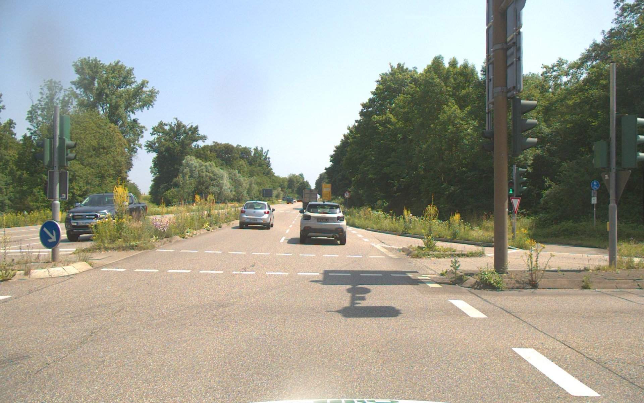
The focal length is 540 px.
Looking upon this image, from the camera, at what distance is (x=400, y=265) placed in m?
14.3

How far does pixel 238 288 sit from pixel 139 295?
177 centimetres

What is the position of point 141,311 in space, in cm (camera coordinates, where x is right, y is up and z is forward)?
(-264, -153, 769)

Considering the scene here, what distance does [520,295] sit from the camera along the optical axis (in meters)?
9.77

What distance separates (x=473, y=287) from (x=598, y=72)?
95.7ft

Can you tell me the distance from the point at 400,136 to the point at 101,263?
1366 inches

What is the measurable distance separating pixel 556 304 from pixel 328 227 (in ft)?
37.5

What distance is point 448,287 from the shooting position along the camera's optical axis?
34.1 ft

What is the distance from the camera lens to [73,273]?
10.9 metres

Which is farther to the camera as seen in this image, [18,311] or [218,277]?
[218,277]

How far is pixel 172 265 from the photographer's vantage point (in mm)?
12958

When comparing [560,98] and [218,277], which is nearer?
[218,277]

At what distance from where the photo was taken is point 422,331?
677 cm

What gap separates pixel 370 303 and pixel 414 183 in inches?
1464

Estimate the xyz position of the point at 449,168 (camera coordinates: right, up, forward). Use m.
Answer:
(8.46, 1.98, 37.30)

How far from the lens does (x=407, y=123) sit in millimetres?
43372

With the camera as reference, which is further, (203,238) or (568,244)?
(568,244)

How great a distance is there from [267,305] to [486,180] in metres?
30.6

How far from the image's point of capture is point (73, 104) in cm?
6960

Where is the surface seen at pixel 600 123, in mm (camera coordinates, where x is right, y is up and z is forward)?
(15842, 4132, 31450)

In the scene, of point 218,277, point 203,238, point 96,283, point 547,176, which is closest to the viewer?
point 96,283

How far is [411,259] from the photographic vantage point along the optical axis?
1578cm

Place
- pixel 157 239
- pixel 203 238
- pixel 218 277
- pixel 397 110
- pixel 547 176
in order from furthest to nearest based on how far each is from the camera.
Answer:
pixel 397 110 > pixel 547 176 > pixel 203 238 > pixel 157 239 > pixel 218 277
